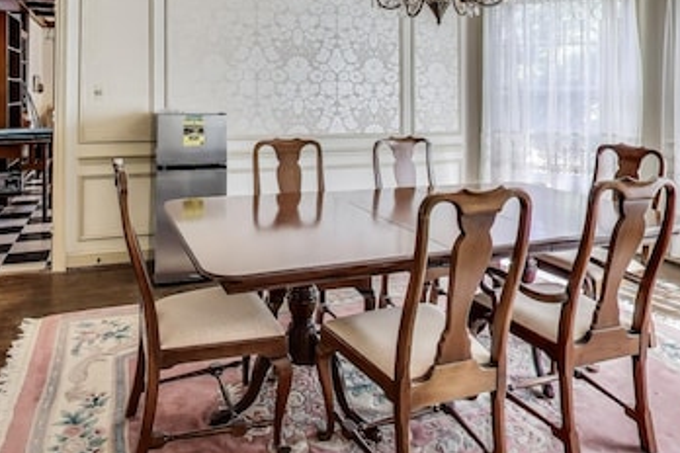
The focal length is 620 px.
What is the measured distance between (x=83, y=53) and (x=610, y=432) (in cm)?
396

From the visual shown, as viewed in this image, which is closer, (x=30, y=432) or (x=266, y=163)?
(x=30, y=432)

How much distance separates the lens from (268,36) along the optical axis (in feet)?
15.5

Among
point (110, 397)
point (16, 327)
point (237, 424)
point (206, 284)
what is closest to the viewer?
point (237, 424)

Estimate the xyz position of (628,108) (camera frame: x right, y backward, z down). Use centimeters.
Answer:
(220, -457, -90)

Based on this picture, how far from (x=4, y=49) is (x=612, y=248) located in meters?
7.51

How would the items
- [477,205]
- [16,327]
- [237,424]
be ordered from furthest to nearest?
1. [16,327]
2. [237,424]
3. [477,205]

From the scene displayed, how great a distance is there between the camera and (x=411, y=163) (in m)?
3.87

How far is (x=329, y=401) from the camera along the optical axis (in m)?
2.32

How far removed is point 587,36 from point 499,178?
4.43ft

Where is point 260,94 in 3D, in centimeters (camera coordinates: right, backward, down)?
(-61, -478, -104)

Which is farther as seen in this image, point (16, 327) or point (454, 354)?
point (16, 327)

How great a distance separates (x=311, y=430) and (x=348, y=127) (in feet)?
10.1

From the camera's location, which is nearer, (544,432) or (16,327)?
(544,432)

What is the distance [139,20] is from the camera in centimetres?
443

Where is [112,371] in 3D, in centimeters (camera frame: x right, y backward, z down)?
(-102, -295, 64)

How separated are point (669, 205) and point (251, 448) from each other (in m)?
1.66

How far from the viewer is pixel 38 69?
9.23 meters

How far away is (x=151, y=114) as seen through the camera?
4.54 meters

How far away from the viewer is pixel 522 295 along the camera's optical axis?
7.80ft

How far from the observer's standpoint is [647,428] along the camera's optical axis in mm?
2219

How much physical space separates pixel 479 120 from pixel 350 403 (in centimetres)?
344

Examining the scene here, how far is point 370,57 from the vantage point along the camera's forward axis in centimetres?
504
